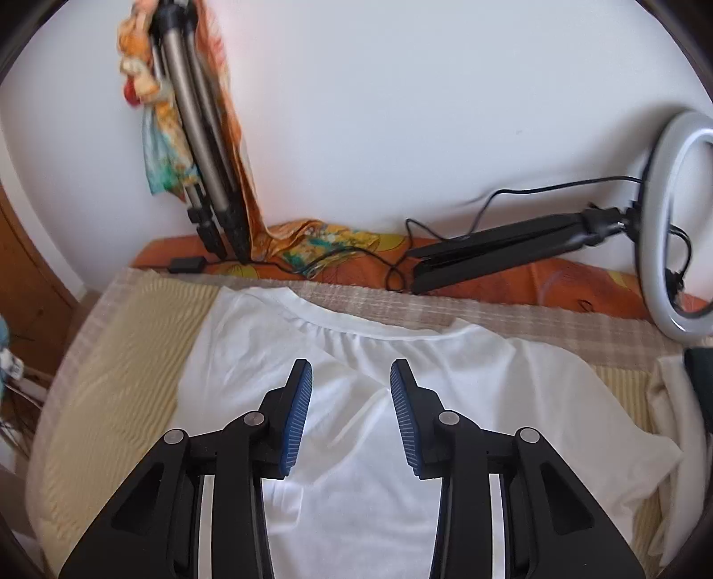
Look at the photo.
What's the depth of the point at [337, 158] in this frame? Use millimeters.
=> It's 229mm away.
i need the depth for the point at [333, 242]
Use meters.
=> About 0.28m.
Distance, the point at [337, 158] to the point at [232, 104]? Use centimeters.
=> Straight line: 11cm.
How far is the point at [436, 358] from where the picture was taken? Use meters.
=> It's about 0.17m away.
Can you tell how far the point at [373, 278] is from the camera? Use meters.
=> 0.25m from the camera.
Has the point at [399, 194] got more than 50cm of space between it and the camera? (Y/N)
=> N.
